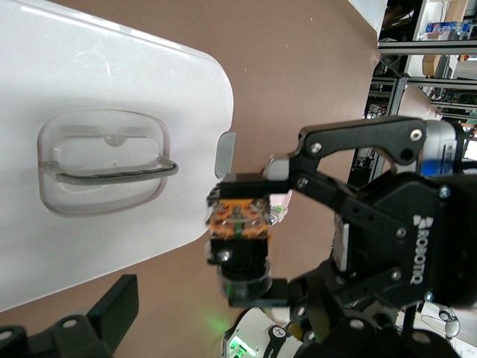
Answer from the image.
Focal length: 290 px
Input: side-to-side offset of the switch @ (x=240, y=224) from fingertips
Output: About 1 centimetre to the right, I think.
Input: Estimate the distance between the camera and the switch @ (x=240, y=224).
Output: About 17 centimetres.
